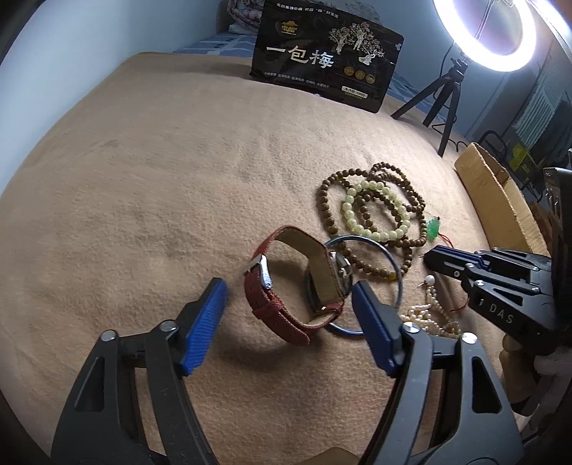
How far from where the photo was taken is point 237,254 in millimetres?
134

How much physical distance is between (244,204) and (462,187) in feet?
1.133

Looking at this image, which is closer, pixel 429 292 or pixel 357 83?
pixel 429 292

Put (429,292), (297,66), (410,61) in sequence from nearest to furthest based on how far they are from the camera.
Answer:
(429,292) → (297,66) → (410,61)

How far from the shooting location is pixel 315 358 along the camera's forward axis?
0.109m

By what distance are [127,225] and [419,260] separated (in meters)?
0.231

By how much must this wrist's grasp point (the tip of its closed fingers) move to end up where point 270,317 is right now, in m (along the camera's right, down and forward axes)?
(-0.007, 0.006, -0.039)

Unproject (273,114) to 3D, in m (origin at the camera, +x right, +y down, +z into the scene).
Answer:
(-0.016, -0.132, 0.241)

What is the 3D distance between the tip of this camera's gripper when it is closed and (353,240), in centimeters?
6.3

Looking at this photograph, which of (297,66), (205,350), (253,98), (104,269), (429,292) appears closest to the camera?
(205,350)

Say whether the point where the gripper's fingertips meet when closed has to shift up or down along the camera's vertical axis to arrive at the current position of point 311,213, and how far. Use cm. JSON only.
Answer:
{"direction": "up", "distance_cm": 4.4}

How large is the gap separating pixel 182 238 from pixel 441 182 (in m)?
0.327

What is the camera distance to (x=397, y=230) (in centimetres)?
16.3

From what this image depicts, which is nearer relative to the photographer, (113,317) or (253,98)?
(113,317)

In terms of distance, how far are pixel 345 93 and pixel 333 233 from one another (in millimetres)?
285

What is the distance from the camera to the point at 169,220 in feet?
0.441

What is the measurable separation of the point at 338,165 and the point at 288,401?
0.203 m

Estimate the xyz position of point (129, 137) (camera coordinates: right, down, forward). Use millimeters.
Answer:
(-161, -90, 170)

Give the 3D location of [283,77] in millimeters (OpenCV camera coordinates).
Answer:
(-6, -244, 304)

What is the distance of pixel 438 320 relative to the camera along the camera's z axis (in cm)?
13.5

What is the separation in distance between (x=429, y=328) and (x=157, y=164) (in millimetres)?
257

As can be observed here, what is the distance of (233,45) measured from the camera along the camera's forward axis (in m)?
0.520

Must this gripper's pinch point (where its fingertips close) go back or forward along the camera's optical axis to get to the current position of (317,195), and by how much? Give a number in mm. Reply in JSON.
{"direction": "forward", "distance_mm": 49}

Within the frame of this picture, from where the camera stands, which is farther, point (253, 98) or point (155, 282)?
point (253, 98)

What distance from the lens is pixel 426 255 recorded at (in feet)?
0.540

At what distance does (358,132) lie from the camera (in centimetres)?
26.6

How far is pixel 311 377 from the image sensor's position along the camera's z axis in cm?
10.2
